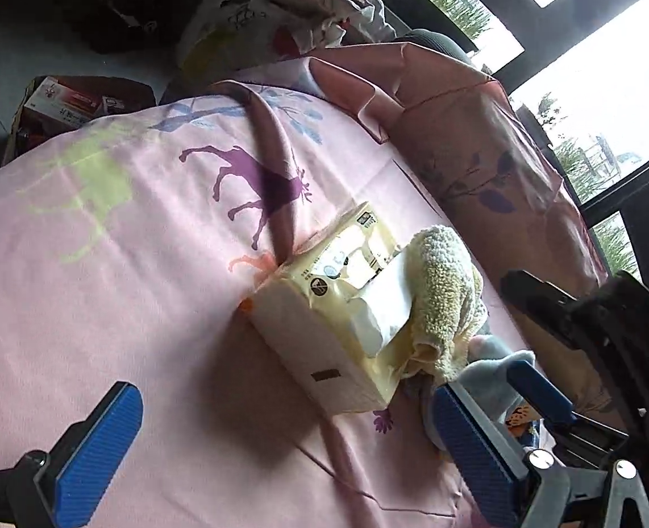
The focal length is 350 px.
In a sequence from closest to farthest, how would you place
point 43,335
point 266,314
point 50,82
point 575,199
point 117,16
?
point 43,335, point 266,314, point 50,82, point 117,16, point 575,199

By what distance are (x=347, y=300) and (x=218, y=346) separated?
0.071m

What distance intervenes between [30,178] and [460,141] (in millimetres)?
562

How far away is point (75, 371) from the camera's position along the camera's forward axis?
0.116 m

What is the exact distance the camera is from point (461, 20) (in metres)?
0.916

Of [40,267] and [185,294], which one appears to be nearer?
[40,267]

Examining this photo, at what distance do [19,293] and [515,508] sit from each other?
19.5 centimetres

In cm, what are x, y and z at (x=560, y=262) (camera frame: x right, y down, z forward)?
(43.6, -1.0, 53.5)

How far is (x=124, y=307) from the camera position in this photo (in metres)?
0.146

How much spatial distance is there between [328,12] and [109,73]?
715mm

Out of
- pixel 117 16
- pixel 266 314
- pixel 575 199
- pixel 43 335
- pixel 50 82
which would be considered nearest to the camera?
pixel 43 335

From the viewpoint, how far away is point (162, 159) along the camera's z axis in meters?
0.201

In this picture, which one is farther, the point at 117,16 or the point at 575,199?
the point at 575,199

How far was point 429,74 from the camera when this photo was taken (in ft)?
1.570

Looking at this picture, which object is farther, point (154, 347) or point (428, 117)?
point (428, 117)

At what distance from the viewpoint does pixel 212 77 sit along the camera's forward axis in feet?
1.697

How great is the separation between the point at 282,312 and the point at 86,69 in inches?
39.43

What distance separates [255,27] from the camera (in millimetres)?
456

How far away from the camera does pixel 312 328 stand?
0.170 meters

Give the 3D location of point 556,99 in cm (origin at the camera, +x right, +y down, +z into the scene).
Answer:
(83.7, -59.0, 93.7)

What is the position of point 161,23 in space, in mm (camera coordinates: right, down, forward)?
(-490, -785, 829)

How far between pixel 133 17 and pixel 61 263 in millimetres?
1132

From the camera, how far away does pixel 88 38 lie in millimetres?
730
